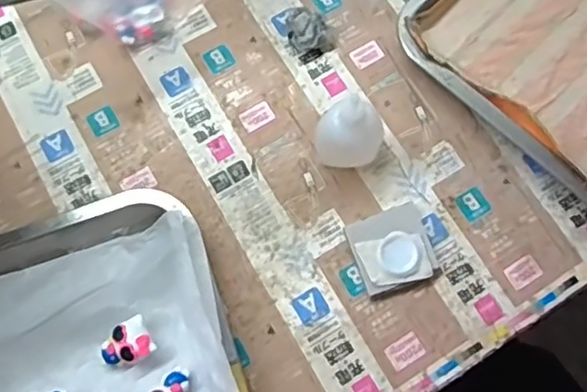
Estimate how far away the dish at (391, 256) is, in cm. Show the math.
Endpoints: (381, 211), (407, 286)
Actual size ~ 5.2 cm
Apparent size = sqrt((407 - 381)**2 + (286 - 211)**2) = 79 px
Focal length ~ 610 px
Depth = focal length * actual size / apparent size = 610 * 5.2 / 79 = 40.2 cm
